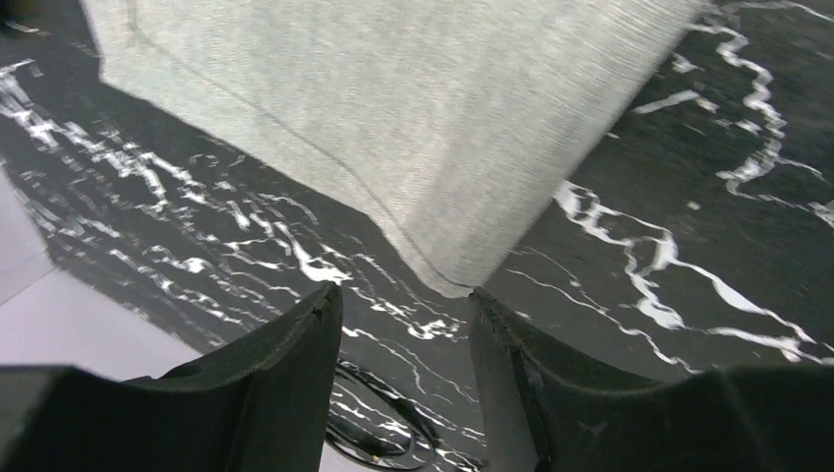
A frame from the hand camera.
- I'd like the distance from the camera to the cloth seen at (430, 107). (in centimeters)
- About 17.3 cm
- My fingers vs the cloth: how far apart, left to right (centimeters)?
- Right by 1.1 cm
